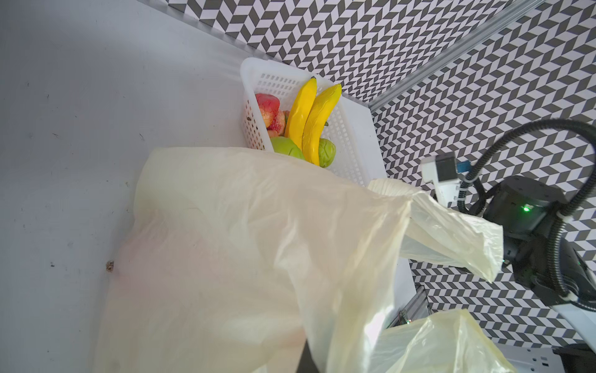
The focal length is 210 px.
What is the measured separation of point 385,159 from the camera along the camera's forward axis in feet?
2.880

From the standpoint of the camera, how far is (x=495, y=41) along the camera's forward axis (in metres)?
0.609

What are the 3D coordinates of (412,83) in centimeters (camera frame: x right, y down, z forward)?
(33.4, -41.0, 75.8)

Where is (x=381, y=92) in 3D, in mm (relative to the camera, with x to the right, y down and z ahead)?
(240, -406, 812)

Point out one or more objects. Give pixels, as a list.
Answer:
- bag (241, 241)

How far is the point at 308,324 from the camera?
84 mm

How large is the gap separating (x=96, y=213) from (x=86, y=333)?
12.3 centimetres

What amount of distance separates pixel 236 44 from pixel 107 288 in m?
0.486

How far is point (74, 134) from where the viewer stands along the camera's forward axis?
0.255m

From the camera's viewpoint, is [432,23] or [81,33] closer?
[81,33]

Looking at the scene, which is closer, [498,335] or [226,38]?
[226,38]

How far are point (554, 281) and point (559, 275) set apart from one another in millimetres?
11

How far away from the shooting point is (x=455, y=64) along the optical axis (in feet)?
2.231

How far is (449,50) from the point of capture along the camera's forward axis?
0.669 metres

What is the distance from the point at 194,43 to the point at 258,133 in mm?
235

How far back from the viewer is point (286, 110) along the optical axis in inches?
18.10

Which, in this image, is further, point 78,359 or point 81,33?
point 81,33

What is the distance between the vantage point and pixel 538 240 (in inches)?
11.00
